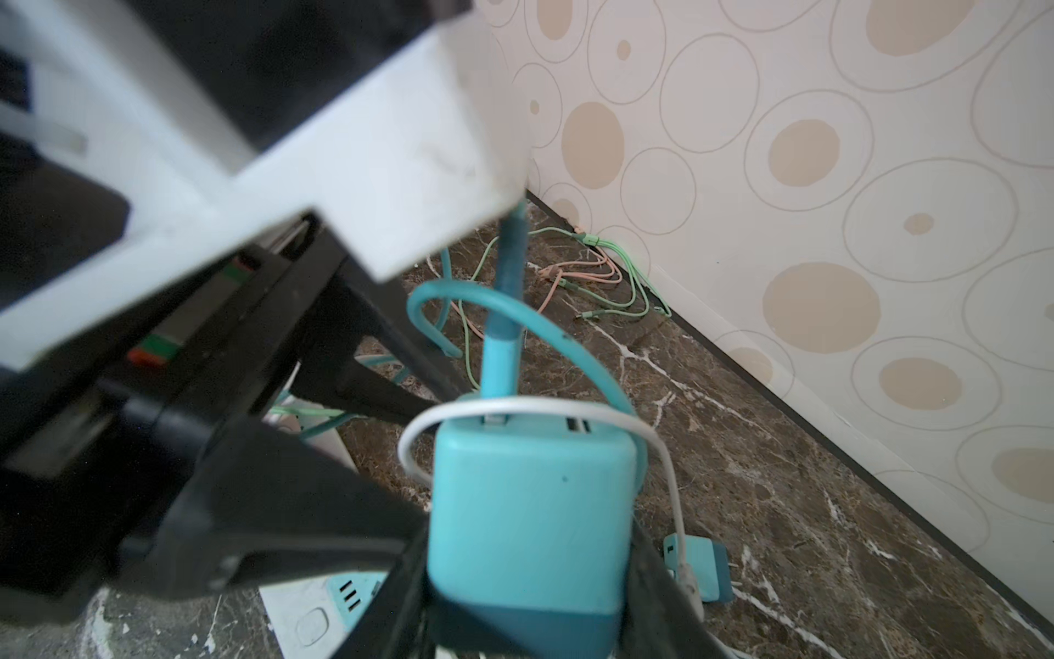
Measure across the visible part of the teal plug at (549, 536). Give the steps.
Physical size ≈ 3.9 cm
Edges: (430, 528), (629, 542)
Apparent size = √((629 − 430)² + (542 − 528)²) = 199 px
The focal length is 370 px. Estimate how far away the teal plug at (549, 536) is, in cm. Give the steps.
Distance from the camera = focal length × physical size / apparent size = 370 × 3.9 / 199 = 7.3 cm
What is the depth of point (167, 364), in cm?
7.1
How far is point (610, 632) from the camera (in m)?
0.073
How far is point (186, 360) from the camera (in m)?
0.073
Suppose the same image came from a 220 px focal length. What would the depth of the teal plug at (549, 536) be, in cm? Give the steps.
Distance from the camera = focal length × physical size / apparent size = 220 × 3.9 / 199 = 4.3 cm
